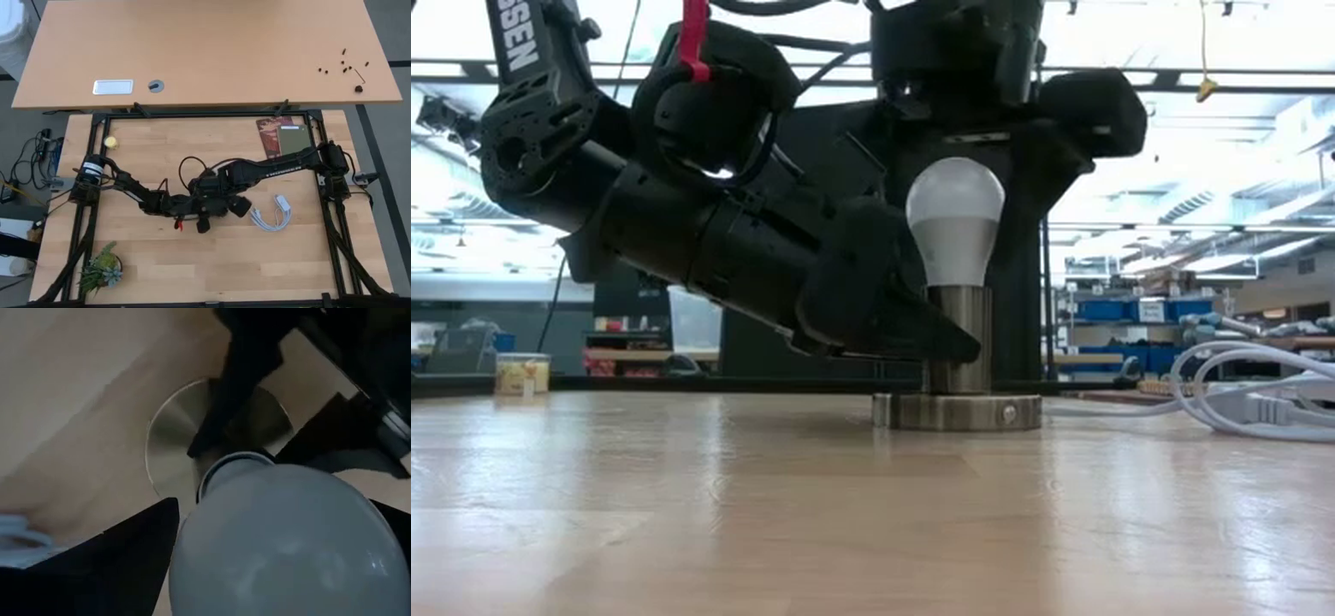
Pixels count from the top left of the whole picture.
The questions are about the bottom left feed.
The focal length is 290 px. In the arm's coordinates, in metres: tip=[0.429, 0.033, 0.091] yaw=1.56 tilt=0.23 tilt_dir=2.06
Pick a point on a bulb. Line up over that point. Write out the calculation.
Bulb: at (290, 541)
Going straight down, the gripper lands at: (267, 508)
Gap right in the picture ≈ -0.009 m, ignoring height (the point only appears right of the landing spot because of the viewpoint)
Gap up in the picture ≈ 0.013 m, ignoring height (the point only appears below the landing spot because of the viewpoint)
Picture right, in the arm's axes = (cos(yaw), sin(yaw)) = (cos(1.56), sin(1.56)) = (0.011, 1.000)
Picture up, in the arm's axes = (-sin(yaw), cos(yaw)) = (-1.000, 0.011)
Move = gap right × picture right + gap up × picture up = -0.009 × (0.011, 1.000) + 0.013 × (-1.000, 0.011) = (-0.013, -0.009) m
New position = tip + move = (0.429, 0.033) + (-0.013, -0.009) = (0.416, 0.024) m
Distance to move = √((-0.013)² + (-0.009)²) = 0.016 m
Lined up already (within 0.02 m)? 0.016 < 0.02, so yes
